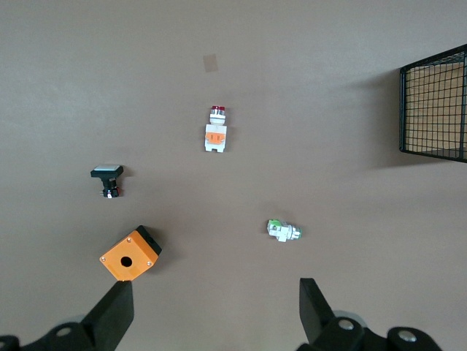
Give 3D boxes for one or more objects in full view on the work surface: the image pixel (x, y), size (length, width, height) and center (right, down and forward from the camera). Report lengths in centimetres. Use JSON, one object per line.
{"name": "black plastic part", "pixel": [108, 178], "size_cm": [5.6, 5.2, 3.2], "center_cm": [-23.8, 1.4, 54.7]}
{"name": "white and green fitting", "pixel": [283, 231], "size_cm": [6.9, 3.2, 3.9], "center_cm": [9.9, 10.7, 55.6]}
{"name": "black plastic part", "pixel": [141, 229], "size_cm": [6.8, 1.2, 2.0], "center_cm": [-17.0, 12.8, 57.3]}

